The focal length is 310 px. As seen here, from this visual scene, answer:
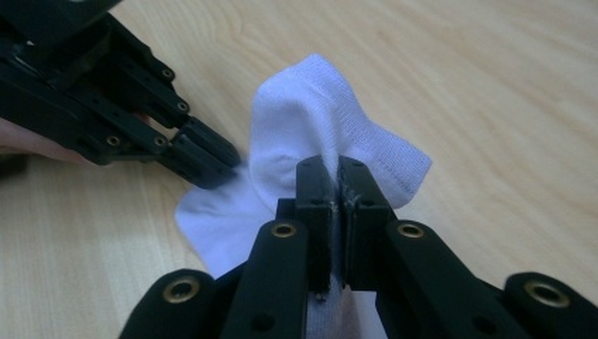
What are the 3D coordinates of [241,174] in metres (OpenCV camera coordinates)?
(-0.037, 0.003, 0.202)

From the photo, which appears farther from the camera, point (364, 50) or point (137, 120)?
point (364, 50)

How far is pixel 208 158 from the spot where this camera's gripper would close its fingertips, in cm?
9.2

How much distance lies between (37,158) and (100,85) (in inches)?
4.16

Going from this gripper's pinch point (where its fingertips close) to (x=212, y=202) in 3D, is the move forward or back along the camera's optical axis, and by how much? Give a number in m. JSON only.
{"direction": "forward", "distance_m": 0.080}

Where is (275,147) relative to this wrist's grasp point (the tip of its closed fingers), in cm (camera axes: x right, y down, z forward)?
(-1.7, -1.5, 0.4)

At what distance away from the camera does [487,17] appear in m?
0.289

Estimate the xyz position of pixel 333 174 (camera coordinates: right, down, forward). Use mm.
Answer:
(11, 2, 95)

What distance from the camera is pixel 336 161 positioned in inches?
3.86

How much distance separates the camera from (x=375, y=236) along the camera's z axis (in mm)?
75

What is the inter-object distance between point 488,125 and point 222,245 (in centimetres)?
20.4

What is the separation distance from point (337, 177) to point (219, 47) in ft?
0.770

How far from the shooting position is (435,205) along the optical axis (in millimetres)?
192

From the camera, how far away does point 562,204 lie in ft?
0.621

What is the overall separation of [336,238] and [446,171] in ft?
0.494

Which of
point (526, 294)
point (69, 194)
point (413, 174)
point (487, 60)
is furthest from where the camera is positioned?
point (487, 60)

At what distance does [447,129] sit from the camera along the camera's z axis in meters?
0.222

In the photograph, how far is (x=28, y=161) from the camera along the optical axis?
0.731 feet

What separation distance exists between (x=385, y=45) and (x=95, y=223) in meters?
0.265

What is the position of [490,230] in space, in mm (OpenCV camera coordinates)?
(115, 37, 182)

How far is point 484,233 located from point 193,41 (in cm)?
28.3

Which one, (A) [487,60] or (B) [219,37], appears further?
(B) [219,37]

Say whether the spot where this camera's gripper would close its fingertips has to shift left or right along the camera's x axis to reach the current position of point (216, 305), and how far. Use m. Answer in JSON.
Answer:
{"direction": "left", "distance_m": 0.024}

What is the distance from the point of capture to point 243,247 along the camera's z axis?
0.179 meters

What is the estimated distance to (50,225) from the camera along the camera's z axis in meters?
0.196

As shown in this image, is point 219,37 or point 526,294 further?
point 219,37

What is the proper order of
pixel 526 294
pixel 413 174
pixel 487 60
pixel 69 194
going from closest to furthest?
pixel 526 294, pixel 413 174, pixel 69 194, pixel 487 60
